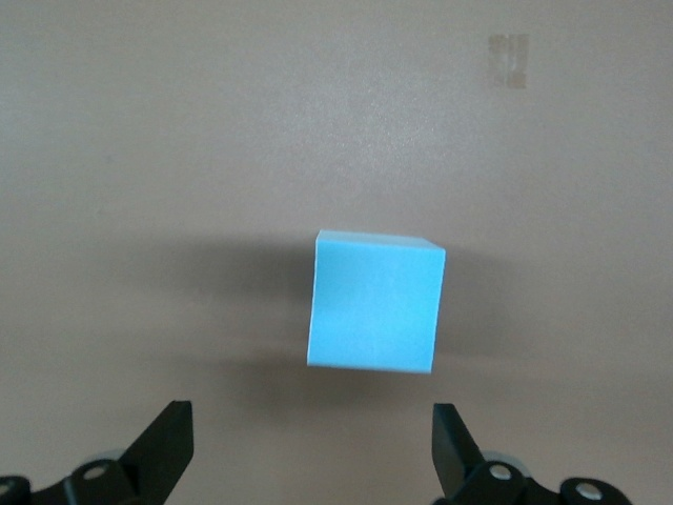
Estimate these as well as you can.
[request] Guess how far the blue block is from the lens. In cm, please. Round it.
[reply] 19 cm, roughly.
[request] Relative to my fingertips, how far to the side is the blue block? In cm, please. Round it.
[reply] Around 3 cm to the right.
